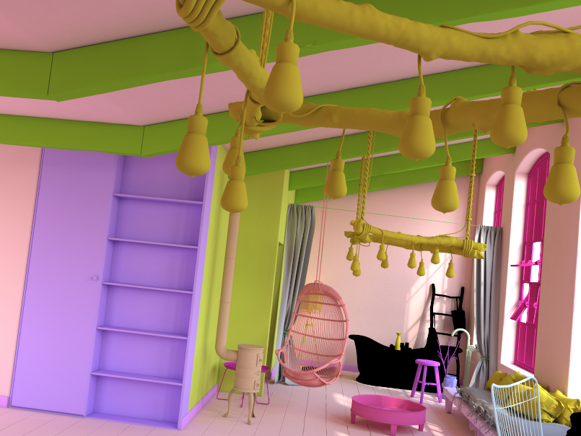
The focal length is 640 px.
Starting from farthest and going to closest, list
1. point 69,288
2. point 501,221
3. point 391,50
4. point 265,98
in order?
point 501,221 → point 69,288 → point 391,50 → point 265,98

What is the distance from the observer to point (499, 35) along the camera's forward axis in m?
1.78

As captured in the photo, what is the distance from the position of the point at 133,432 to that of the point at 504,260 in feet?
20.0

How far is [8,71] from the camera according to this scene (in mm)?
3925

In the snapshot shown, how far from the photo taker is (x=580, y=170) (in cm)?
713

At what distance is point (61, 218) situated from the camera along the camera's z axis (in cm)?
670

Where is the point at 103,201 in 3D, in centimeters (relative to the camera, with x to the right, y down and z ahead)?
(-198, -18, 669)

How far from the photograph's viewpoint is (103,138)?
595 cm

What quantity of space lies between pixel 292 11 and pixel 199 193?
5.39 m

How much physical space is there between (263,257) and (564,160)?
6.96 m

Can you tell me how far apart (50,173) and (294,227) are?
434cm

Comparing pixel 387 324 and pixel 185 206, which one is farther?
pixel 387 324

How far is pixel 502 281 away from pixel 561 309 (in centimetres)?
247

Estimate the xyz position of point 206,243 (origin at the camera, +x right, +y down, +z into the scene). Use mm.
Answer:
(-913, 279, 6943)

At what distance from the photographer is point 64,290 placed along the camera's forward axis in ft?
21.8

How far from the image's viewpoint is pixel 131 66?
388 cm

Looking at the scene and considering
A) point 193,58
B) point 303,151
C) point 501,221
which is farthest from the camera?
point 501,221

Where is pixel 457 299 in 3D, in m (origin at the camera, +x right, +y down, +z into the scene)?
(3.04, 1.49, 11.79)

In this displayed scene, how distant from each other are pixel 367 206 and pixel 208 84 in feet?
24.0

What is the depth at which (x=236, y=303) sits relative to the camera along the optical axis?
344 inches

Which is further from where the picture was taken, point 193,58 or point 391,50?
point 391,50

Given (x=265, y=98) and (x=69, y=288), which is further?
(x=69, y=288)

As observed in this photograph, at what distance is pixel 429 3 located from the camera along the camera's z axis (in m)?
3.82
